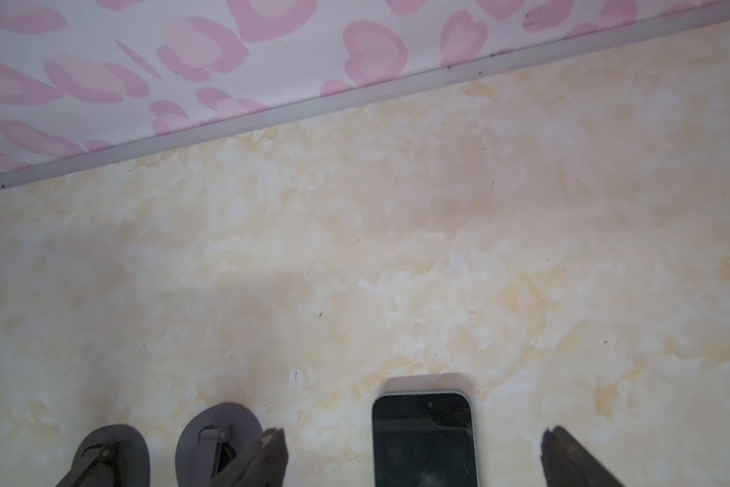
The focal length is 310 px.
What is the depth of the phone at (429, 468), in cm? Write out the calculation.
Real size ≈ 6.9 cm
Edge pixels: (374, 471), (476, 467)
Size in the image = √((476 − 374)² + (471 − 467)²) = 102 px
Distance from the camera = focal length × real size ÷ size in the image = 310 × 6.9 ÷ 102 = 21.0 cm
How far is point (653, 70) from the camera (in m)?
0.23
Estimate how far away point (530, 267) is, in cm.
22.5
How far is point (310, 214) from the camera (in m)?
0.27
